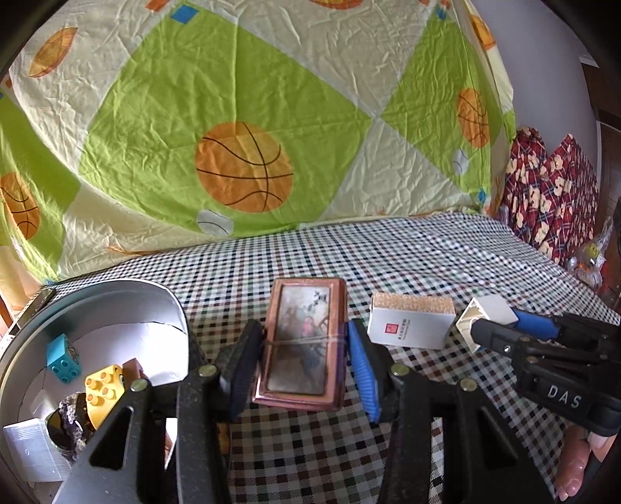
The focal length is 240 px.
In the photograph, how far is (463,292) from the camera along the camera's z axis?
9.93 inches

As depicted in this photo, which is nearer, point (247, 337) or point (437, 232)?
point (247, 337)

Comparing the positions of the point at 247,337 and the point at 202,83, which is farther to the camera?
the point at 202,83

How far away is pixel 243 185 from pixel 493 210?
676mm

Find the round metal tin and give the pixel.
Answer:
(117, 291)

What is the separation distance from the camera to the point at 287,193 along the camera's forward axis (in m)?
0.389

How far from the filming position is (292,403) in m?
0.096

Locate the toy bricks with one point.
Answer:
[103,392]

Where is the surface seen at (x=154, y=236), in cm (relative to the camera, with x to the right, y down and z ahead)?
(-27.5, -5.3, 37.3)

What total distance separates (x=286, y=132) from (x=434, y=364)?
0.368 m

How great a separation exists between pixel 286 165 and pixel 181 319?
0.288 m

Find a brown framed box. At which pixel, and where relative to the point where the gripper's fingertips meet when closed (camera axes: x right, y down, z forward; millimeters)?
[305,343], offset (1, 4, -19)

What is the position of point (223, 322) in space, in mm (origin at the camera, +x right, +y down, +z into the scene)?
(-86, 61, 239)

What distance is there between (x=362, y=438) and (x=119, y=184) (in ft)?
1.520

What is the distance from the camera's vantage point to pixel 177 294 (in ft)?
0.938

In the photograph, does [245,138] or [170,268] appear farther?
[170,268]

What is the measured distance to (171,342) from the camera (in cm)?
19.7

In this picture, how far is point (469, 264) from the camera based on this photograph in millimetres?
311

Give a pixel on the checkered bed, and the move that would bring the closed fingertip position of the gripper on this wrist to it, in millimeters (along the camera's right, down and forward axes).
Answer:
(408, 256), offset (163, -48, 215)

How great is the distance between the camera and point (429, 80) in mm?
333

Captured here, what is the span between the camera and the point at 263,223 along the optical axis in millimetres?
416
